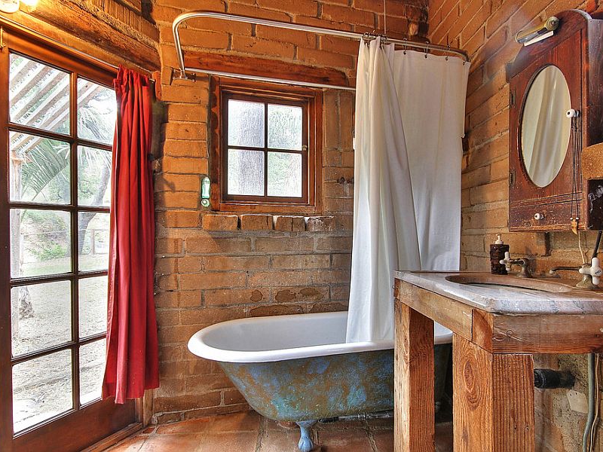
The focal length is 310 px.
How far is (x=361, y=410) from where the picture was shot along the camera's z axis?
1373 mm

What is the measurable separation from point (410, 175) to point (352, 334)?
0.81 meters

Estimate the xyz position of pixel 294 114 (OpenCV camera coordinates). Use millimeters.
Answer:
(-45, -722, 1989)

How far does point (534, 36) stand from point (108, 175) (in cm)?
199

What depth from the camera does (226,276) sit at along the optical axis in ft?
6.01

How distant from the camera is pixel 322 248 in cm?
194

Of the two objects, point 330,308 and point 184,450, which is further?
point 330,308

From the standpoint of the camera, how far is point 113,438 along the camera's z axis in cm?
156

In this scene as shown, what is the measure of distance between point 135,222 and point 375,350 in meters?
1.31

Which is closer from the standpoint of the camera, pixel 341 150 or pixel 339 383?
pixel 339 383

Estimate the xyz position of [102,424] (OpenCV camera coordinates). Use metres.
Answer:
(-0.99, 0.99, 1.56)

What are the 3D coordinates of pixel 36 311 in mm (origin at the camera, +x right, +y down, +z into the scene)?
(-1154, 373, 1362)

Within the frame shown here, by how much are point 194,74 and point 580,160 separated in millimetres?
1831

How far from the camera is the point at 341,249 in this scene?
1.96 meters

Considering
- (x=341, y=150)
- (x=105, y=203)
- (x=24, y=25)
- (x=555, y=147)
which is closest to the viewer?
(x=555, y=147)

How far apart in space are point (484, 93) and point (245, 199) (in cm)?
142

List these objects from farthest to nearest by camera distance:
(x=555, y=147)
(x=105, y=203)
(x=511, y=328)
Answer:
(x=105, y=203) > (x=555, y=147) > (x=511, y=328)

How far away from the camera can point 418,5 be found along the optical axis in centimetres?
204

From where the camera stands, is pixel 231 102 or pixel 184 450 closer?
pixel 184 450

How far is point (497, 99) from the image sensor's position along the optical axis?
1434 millimetres

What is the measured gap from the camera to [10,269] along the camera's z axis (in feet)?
4.17

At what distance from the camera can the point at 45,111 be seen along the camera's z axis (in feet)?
4.58

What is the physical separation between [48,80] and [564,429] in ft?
8.24
